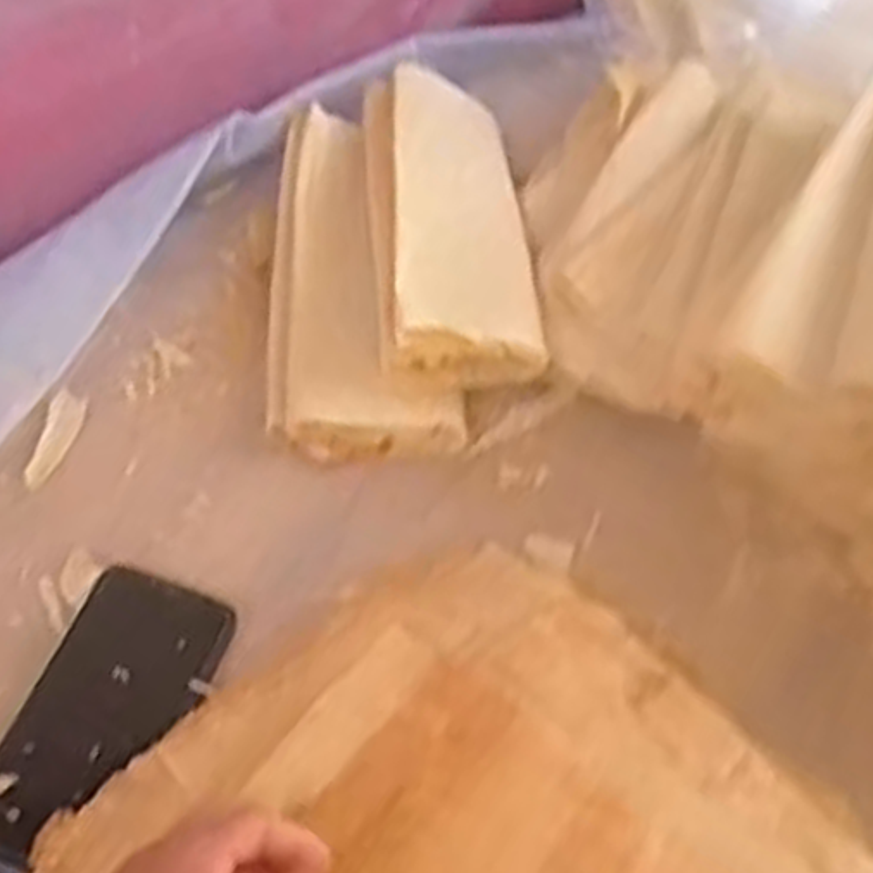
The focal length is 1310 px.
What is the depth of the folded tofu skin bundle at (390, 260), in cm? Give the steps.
Edge pixels: (405, 64), (405, 452)
Actual span ≈ 24.7 cm
Apparent span = 452 − 64 = 388 px
Depth = focal length × actual span ÷ apparent span = 1310 × 24.7 ÷ 388 = 83.4 cm
